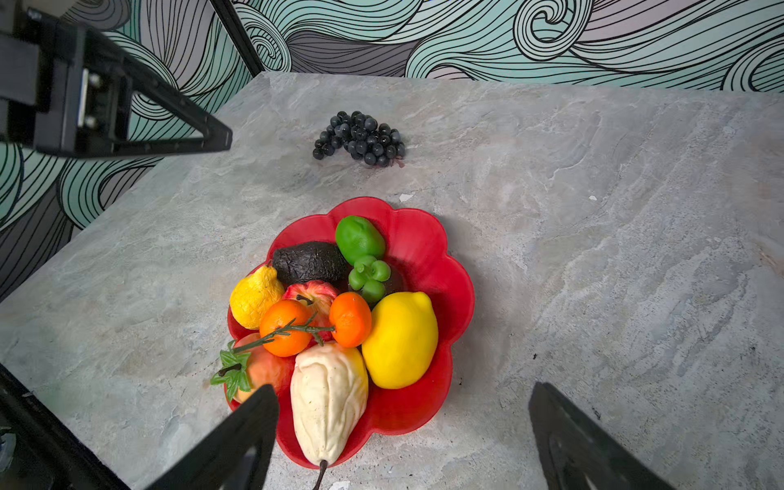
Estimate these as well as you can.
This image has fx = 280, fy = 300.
[INFO] required end effector move to reach the pear at pixel (329, 398): left 5.4 centimeters, down 10.7 centimeters, forward 7.5 centimeters
[INFO] fingers to the grapes at pixel (360, 138) forward along the approach axis: 38.5 centimeters
[INFO] the grapes at pixel (360, 138) vert. offset from the gripper axis, wrist cam: up 2.9 centimeters
